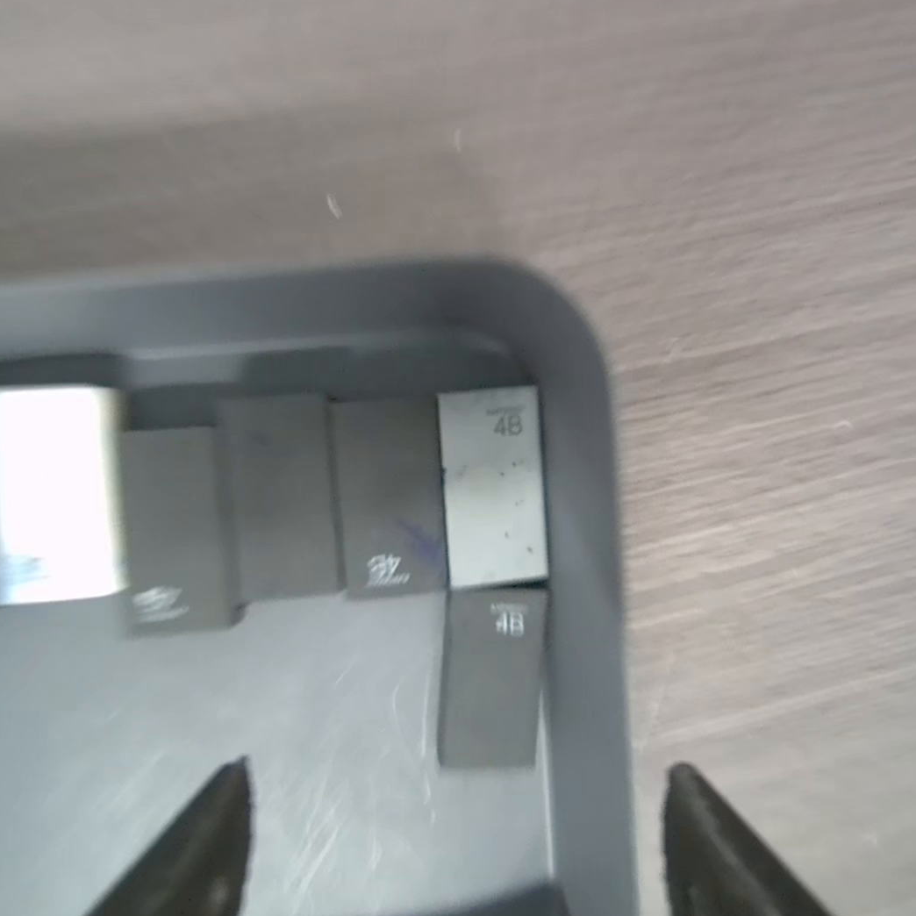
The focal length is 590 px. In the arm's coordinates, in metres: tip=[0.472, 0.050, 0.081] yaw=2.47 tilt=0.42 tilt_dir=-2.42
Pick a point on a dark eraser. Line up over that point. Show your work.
Dark eraser: at (488, 683)
Spot straight below the gripper: (457, 652)
Offset right in the picture ~ 0.008 m
Offset up in the picture ~ -0.009 m
Picture right, in the arm's axes = (cos(yaw), sin(yaw)) = (cos(2.47), sin(2.47)) = (-0.783, 0.622)
Picture up, in the arm's axes = (-sin(yaw), cos(yaw)) = (-0.622, -0.783)
Move = offset right * picture right + offset up * picture up = 0.008 * (-0.783, 0.622) + (-0.009) * (-0.622, -0.783) = (-0.001, 0.012) m
Target = tip + move = (0.472, 0.050) + (-0.001, 0.012) = (0.471, 0.062) m
Distance to move = sqrt((-0.001)**2 + 0.012**2) = 0.012 m
Lined up before the move (within 0.02 m)? 0.012 < 0.02, so yes
